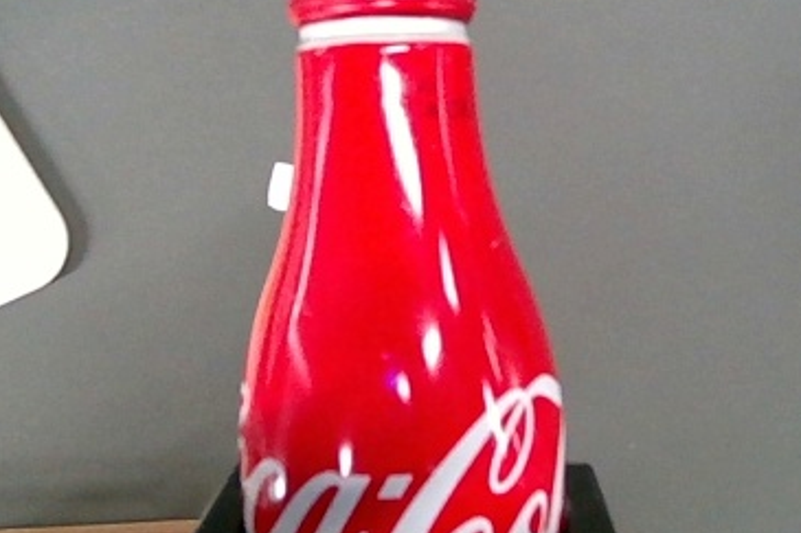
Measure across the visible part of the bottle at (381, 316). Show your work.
Physical span ≈ 4.1 cm
Edge pixels: (257, 316), (538, 316)
Span in the image = 538 - 257 = 281 px
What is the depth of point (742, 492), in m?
0.595
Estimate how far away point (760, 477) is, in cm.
59.3
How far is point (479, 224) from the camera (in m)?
0.120
